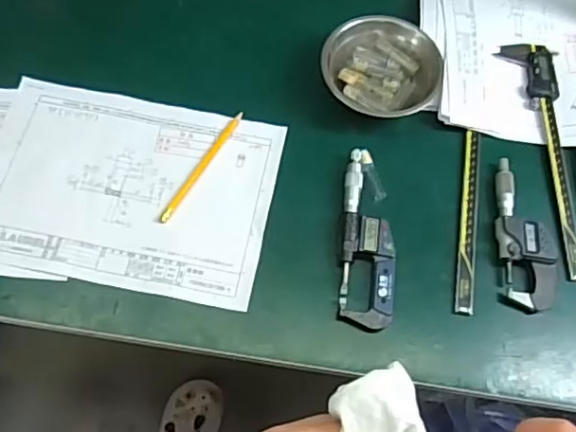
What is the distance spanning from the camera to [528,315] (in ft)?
1.906

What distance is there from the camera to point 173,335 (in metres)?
0.565

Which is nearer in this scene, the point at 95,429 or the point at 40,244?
the point at 40,244

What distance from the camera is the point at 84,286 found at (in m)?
0.579

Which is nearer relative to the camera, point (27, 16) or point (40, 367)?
point (27, 16)

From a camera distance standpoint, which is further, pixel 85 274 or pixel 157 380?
pixel 157 380

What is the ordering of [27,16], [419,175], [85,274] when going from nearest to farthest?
[85,274], [419,175], [27,16]

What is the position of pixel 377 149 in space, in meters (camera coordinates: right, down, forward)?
(0.097, -0.073, 0.661)

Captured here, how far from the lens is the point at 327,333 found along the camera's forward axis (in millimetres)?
574

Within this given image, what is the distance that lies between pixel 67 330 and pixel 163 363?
63.9 cm

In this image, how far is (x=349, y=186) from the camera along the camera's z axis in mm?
615

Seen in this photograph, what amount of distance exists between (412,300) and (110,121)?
363 millimetres

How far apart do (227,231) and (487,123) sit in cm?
30.2

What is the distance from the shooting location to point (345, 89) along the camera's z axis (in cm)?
66.1

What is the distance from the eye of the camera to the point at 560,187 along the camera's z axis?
2.071ft

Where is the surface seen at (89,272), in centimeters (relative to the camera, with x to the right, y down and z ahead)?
(-19.0, 5.4, 58.2)

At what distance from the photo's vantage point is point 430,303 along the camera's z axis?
1.924 feet

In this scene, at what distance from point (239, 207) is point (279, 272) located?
0.080 metres

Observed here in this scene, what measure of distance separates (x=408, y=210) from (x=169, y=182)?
0.248m

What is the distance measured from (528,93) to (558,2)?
13.6cm

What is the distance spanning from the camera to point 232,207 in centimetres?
61.8

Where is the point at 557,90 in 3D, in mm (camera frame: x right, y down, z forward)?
(295, -137, 665)

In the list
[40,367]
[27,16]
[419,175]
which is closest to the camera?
[419,175]
